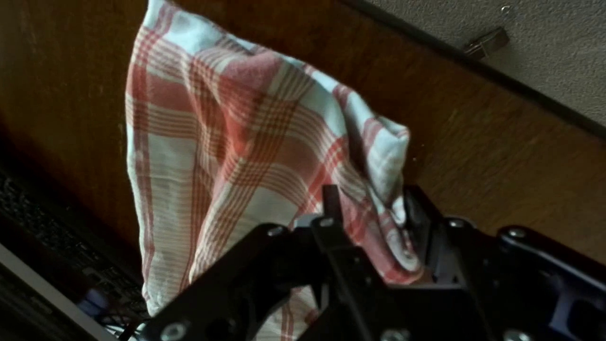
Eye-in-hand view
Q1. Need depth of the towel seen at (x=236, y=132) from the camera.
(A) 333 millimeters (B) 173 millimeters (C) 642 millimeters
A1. B

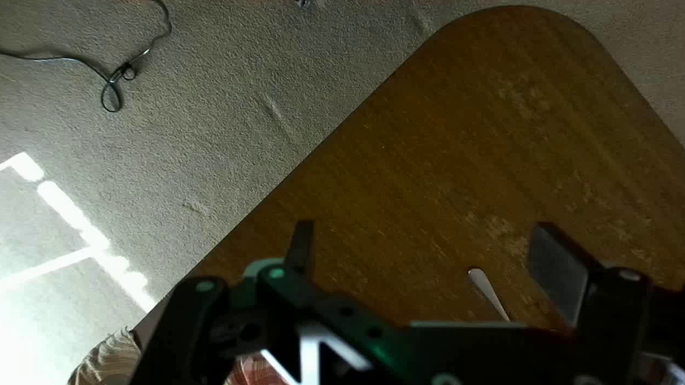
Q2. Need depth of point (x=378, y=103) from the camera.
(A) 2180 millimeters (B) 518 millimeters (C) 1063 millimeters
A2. B

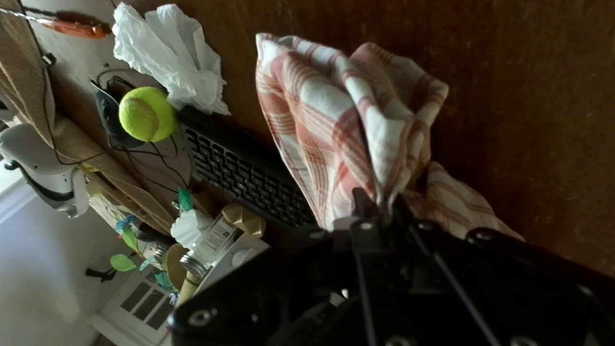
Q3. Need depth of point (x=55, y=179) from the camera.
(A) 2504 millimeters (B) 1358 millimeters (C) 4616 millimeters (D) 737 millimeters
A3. D

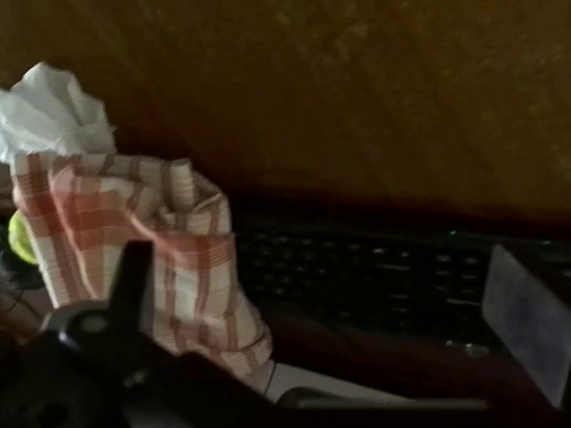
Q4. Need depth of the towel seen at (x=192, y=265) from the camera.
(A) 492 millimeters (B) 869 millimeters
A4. A

